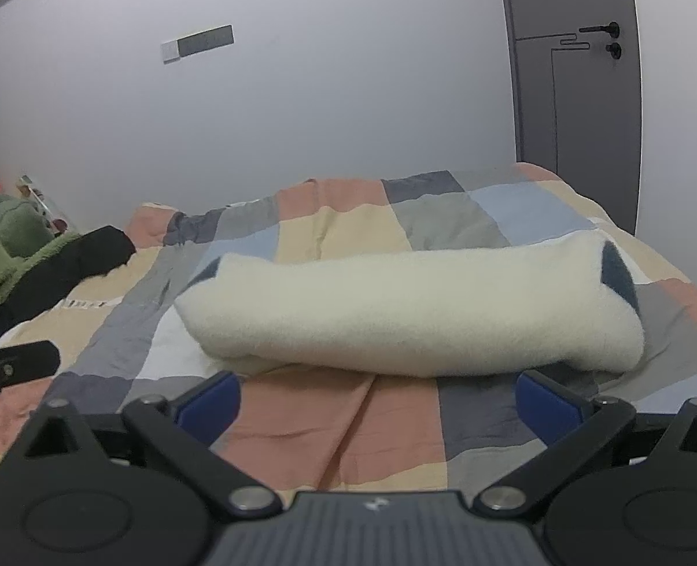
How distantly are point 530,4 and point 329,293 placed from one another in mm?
1664

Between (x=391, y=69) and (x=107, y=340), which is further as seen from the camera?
(x=391, y=69)

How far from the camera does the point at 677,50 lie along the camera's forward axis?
2.323 feet

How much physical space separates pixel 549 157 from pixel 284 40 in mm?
1239

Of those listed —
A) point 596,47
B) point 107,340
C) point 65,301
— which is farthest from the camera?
point 596,47

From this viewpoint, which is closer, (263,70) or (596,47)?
(596,47)

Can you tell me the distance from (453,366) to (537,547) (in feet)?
1.089

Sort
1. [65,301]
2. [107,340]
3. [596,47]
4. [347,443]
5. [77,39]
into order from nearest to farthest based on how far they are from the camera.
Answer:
1. [347,443]
2. [107,340]
3. [65,301]
4. [596,47]
5. [77,39]

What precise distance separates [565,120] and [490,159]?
0.562m

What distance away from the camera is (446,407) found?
357 mm

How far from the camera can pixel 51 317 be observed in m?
0.679

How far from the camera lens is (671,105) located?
79.9 centimetres

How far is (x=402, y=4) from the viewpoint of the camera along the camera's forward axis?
1590 millimetres

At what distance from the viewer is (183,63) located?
1.647 meters

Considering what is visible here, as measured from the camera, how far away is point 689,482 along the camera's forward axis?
0.155ft

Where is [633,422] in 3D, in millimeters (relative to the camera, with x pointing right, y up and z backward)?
(61, -31, -75)

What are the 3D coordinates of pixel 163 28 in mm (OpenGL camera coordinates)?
(-854, 1134, -1557)

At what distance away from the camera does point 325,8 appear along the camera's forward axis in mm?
1589

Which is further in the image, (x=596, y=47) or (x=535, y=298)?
(x=596, y=47)

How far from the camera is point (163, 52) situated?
1610mm

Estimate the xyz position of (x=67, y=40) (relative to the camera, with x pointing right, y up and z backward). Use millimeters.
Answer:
(-1387, 1151, -1498)

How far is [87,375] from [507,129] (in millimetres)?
1952

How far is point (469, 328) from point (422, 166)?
1.696 metres
